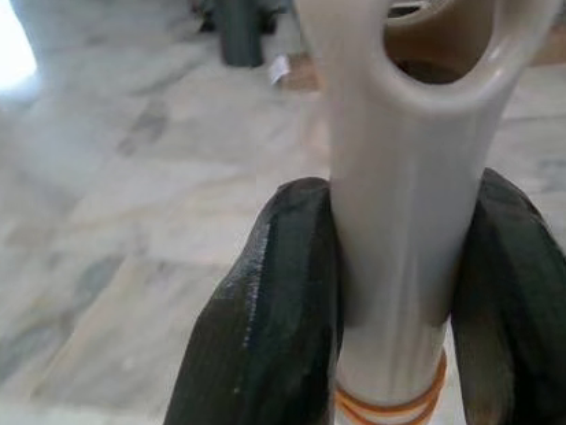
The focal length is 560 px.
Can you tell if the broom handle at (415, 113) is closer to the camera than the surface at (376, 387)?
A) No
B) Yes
B
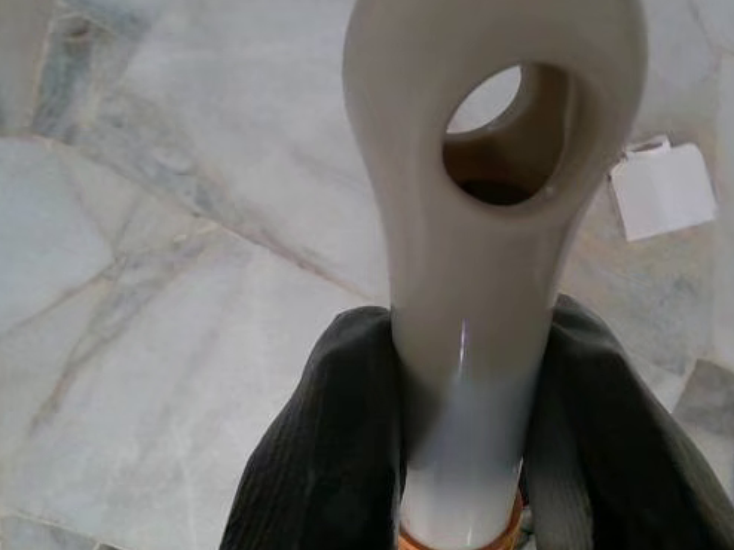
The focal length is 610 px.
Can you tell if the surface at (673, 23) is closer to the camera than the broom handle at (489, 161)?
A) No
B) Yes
A
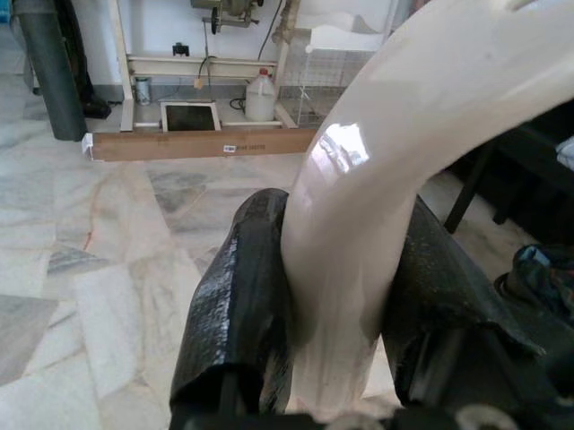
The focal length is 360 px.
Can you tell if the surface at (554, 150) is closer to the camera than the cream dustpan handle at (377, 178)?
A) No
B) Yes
A
